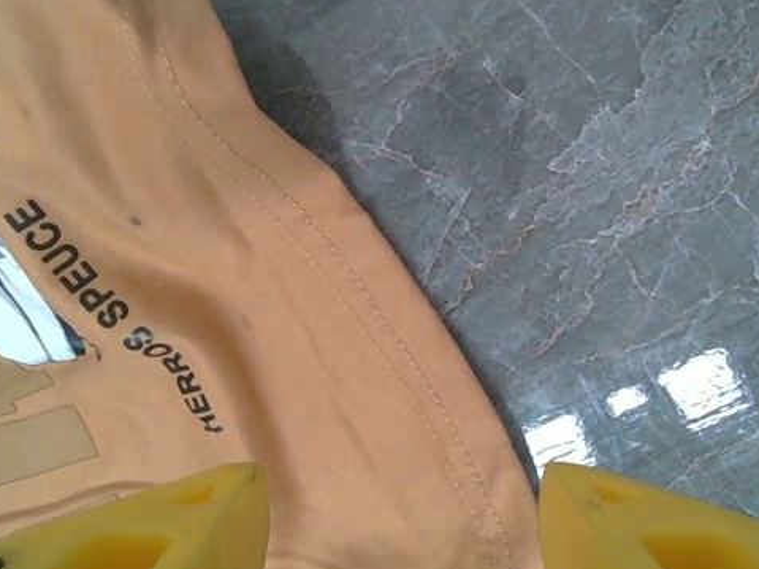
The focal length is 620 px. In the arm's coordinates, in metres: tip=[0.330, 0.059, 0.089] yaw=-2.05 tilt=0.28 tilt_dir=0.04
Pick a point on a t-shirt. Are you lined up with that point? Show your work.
T-shirt: pixel (284, 358)
Where the gripper would land: (441, 337)
Gap right in the image: about -0.043 m
Gap up in the image: about -0.009 m
Image right, in the arm's axes = (cos(yaw), sin(yaw)) = (cos(-2.05), sin(-2.05)) = (-0.461, -0.887)
Image up, in the arm's axes = (-sin(yaw), cos(yaw)) = (0.887, -0.461)
Move = gap right * image right + gap up * image up = -0.043 * (-0.461, -0.887) + (-0.009) * (0.887, -0.461) = (0.012, 0.042) m
Goal = tip + move = (0.330, 0.059) + (0.012, 0.042) = (0.342, 0.101) m
Length of the move = sqrt(0.012^2 + 0.042^2) = 0.044 m
Lined up (within 0.02 m)? 0.044 >= 0.02, so no
